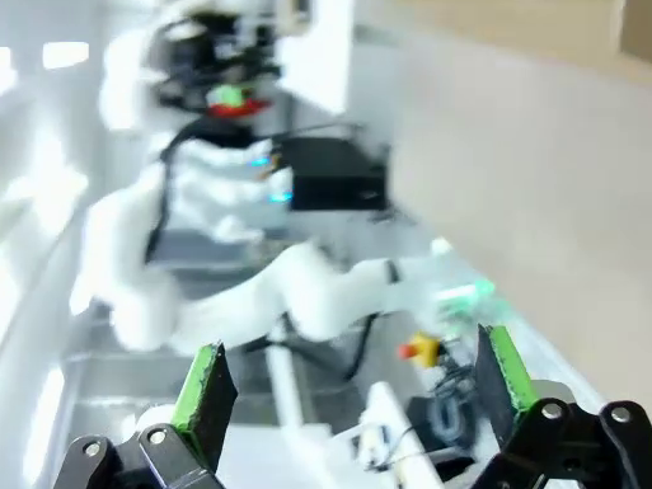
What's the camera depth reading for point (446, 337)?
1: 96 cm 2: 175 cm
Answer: 1
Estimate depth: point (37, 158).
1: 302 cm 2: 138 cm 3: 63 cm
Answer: 1
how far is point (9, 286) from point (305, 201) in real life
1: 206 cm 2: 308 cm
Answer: 1
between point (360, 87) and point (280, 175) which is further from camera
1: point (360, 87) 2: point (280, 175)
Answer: 1
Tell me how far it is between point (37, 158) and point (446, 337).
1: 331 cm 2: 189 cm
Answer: 1
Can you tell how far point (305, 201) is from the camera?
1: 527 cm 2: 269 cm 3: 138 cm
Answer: 2
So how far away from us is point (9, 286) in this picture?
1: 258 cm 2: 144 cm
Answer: 1
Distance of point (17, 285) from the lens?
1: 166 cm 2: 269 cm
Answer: 2
